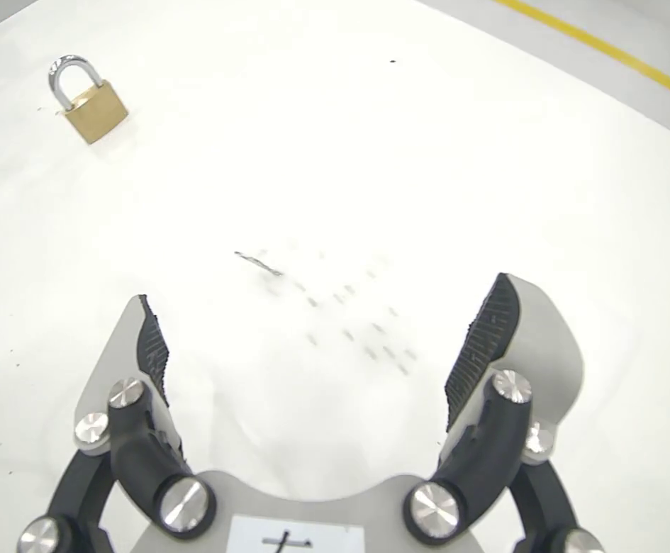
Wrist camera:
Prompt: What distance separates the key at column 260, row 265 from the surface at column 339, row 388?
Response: Roughly 8.8 cm.

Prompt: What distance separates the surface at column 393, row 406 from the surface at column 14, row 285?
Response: Roughly 26.5 cm.

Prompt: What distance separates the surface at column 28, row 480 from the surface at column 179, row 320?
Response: Roughly 12.3 cm.

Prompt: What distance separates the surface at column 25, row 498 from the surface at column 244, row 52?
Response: Roughly 37.0 cm.

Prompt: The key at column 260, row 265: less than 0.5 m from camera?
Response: Yes.

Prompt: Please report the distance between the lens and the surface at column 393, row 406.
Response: Roughly 18.3 cm.

